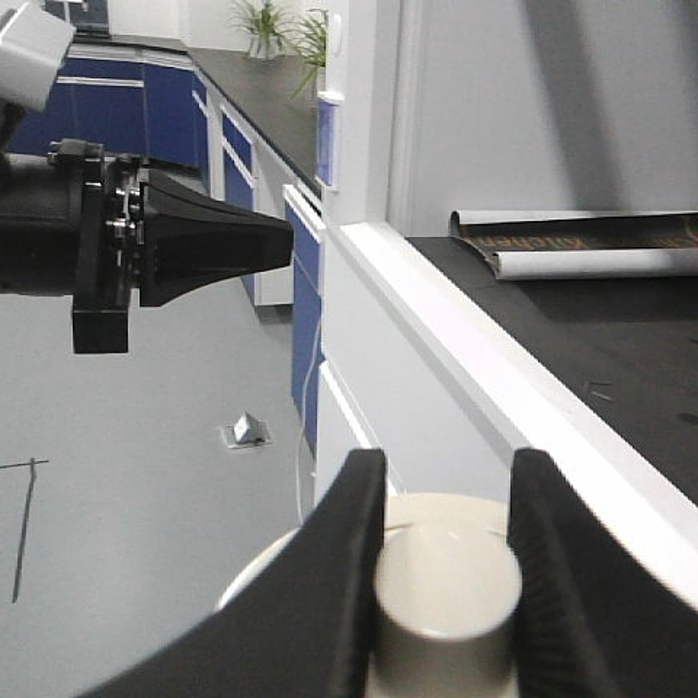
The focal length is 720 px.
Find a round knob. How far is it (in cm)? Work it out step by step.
Pixel: (445, 596)
Edges: (381, 609), (514, 609)
Apparent span = 514 − 381 = 133 px
Real span ≈ 1.9 cm
Depth = focal length × real span ÷ apparent span = 720 × 1.9 ÷ 133 = 10.3 cm
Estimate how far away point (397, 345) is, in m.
0.754
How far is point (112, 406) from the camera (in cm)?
200.6
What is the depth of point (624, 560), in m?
0.086
